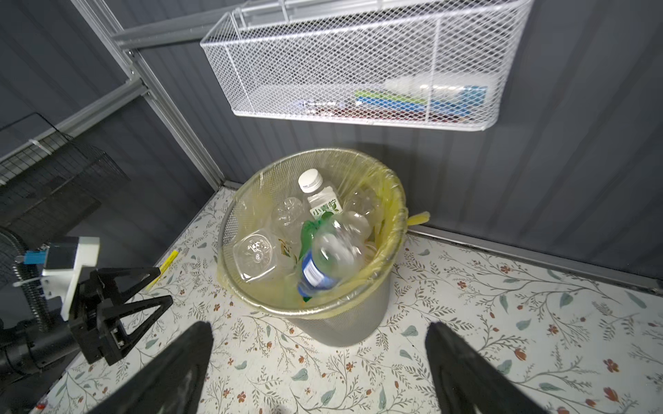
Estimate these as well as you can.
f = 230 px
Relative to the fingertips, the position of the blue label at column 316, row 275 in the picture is higher.
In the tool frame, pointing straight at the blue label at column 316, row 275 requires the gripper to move down.
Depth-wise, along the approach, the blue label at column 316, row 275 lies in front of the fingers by 6 inches.
